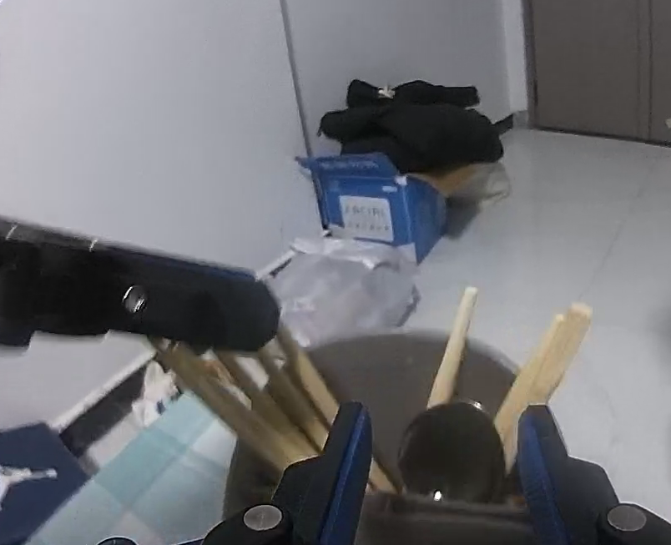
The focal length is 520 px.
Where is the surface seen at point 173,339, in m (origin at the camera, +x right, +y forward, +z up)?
(-0.037, 0.110, -0.014)

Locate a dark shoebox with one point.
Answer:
(10, 473)

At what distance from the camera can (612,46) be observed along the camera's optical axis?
74.95 inches

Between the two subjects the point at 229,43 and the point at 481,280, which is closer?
the point at 229,43

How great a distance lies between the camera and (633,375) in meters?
0.86

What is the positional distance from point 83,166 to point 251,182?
45.2cm

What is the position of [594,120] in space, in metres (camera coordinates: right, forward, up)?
(1.204, 2.146, 0.743)

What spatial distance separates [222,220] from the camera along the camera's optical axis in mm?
1220

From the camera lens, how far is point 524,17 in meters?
2.10

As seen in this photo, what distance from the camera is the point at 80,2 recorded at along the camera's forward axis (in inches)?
32.73

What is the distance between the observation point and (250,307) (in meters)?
0.12

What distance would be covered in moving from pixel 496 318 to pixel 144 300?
43.06 inches

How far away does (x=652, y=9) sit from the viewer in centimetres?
169.1

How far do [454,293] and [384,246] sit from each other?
0.22 meters

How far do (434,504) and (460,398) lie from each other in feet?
0.10

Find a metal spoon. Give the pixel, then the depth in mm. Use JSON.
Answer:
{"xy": [453, 452], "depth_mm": 134}

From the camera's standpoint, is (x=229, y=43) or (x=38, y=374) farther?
(x=229, y=43)

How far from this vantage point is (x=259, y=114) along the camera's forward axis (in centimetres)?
124.4

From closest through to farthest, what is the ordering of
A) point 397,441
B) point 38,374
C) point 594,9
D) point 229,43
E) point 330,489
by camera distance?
point 330,489 < point 397,441 < point 38,374 < point 229,43 < point 594,9
